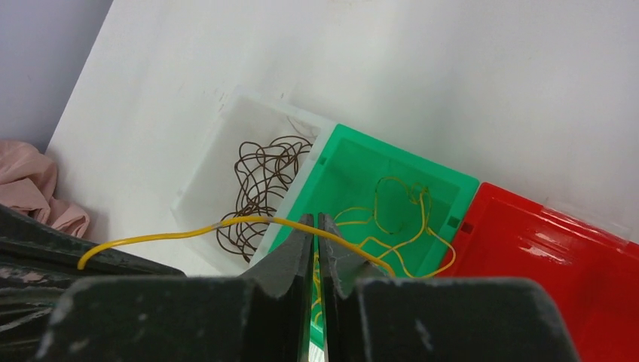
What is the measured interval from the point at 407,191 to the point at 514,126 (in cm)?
11.6

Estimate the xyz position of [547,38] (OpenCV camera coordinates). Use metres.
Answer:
(0.218, -0.137, 0.306)

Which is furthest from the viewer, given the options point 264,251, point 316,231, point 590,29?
point 590,29

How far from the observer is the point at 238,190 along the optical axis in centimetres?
38.2

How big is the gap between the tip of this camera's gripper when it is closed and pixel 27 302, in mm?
100

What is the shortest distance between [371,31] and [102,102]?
444mm

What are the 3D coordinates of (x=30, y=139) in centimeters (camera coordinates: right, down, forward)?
(-50.4, -7.4, 56.6)

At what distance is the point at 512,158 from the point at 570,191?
2.02 inches

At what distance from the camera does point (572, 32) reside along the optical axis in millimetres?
299

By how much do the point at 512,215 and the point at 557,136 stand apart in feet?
0.371

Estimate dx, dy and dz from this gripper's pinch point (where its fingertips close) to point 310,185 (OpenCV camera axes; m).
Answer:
(-0.005, -0.014, 0.120)

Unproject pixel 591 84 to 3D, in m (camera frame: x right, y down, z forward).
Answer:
(0.240, -0.086, 0.284)

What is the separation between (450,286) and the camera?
3.4 cm

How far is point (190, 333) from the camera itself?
31 millimetres

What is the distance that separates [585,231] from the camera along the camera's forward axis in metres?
0.196

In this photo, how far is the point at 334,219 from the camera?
1.083 ft

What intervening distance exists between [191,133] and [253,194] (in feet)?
0.464

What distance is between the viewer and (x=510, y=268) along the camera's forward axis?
0.269m

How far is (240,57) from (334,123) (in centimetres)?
23.6

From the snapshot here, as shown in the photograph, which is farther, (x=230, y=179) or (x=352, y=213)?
(x=230, y=179)

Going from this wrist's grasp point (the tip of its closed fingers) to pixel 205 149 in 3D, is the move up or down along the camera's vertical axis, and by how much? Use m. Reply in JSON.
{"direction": "up", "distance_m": 0.049}

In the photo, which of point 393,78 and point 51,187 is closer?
point 393,78

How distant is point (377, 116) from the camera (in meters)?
0.349

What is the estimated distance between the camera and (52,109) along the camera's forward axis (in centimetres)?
58.4

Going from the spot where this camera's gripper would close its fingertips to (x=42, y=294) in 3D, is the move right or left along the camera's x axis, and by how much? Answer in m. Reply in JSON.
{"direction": "left", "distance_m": 0.070}

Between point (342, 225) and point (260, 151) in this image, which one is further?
point (260, 151)

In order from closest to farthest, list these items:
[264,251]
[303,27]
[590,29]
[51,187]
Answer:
[264,251] → [590,29] → [303,27] → [51,187]
